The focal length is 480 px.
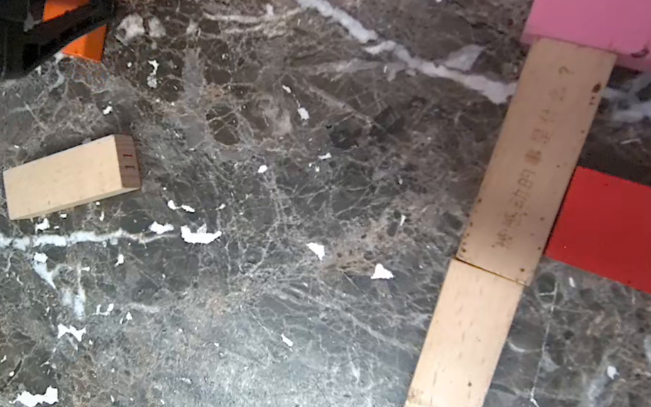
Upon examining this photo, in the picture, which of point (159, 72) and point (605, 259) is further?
point (159, 72)

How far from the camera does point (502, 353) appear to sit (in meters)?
0.187

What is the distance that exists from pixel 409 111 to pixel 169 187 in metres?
0.116

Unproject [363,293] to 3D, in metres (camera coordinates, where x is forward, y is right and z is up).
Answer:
(0.201, 0.014, -0.034)

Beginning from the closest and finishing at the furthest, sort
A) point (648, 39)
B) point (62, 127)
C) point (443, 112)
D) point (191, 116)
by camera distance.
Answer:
point (648, 39) < point (443, 112) < point (191, 116) < point (62, 127)

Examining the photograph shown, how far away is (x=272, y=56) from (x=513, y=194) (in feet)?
0.362

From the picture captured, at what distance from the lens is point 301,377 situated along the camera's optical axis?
0.686 ft

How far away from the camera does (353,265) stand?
201 mm

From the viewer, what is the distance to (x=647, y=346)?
176 millimetres

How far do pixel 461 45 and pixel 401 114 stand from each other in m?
0.032

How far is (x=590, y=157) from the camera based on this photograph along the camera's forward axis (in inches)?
7.00

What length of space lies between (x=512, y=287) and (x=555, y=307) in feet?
0.077

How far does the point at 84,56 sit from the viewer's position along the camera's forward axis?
22.4cm

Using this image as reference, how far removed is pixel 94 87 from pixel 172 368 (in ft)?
0.454

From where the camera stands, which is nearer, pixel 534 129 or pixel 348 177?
pixel 534 129

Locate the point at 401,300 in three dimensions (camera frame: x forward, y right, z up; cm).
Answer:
(19.6, 2.9, -3.6)

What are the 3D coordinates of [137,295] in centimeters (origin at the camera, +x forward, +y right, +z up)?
(23.1, -9.5, -4.3)

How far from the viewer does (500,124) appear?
0.185 m

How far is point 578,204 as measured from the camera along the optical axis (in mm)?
165

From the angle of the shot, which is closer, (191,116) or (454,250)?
(454,250)

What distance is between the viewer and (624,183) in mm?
162

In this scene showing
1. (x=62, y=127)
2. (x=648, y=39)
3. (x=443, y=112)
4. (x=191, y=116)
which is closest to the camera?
(x=648, y=39)

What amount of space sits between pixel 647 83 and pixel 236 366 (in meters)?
0.189
